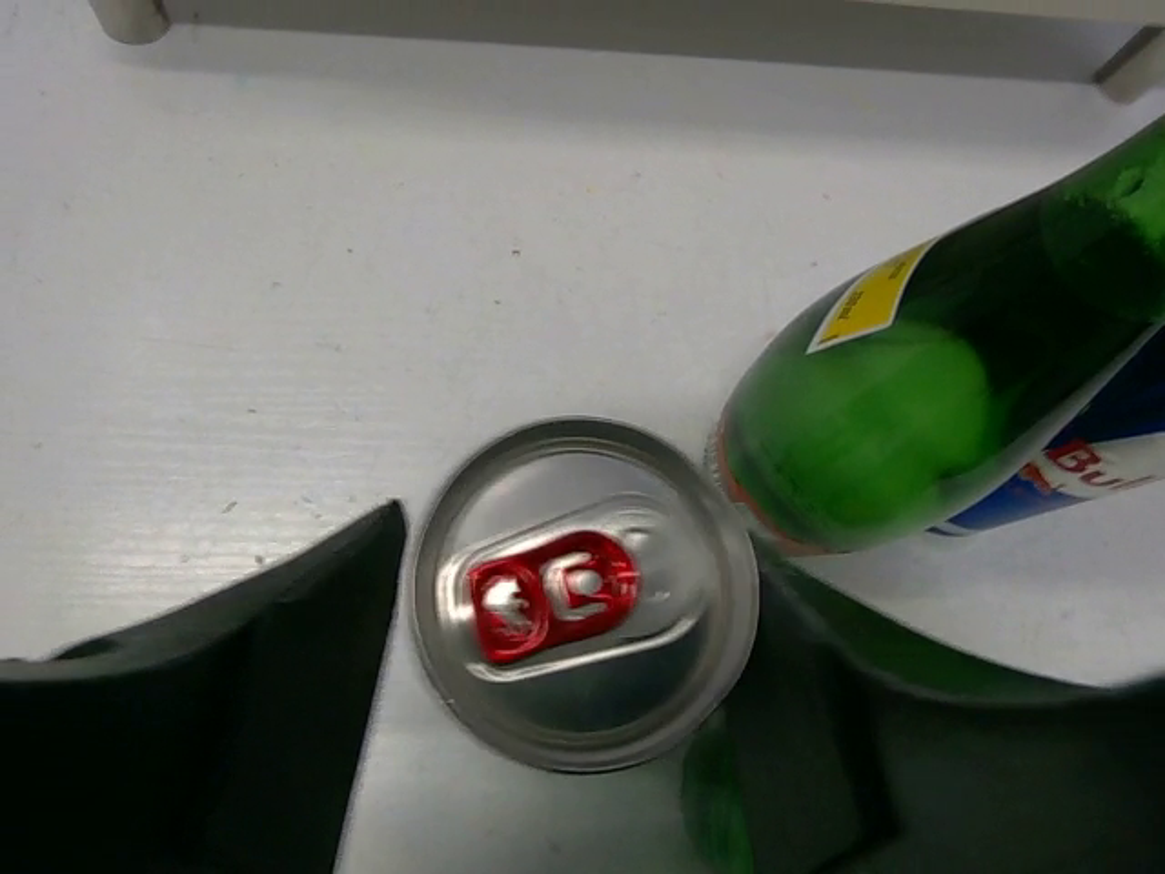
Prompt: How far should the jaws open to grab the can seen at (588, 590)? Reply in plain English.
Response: It's about 1.9 inches across.

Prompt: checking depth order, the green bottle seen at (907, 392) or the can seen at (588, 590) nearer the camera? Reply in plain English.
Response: The can, by the look of it.

